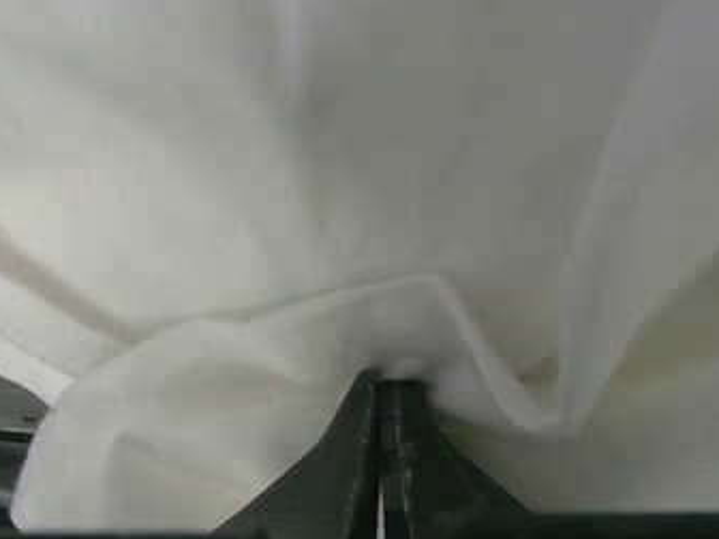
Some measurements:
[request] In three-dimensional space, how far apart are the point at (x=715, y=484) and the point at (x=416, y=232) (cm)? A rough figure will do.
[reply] 6 centimetres.
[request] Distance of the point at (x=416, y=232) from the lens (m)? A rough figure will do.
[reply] 0.13 metres.
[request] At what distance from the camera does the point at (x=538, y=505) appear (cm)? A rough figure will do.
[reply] 14 centimetres.
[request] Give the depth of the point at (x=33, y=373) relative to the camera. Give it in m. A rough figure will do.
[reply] 0.19 metres.
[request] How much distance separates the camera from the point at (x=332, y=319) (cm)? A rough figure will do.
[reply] 14 centimetres.
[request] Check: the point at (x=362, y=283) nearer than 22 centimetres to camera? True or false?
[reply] True.
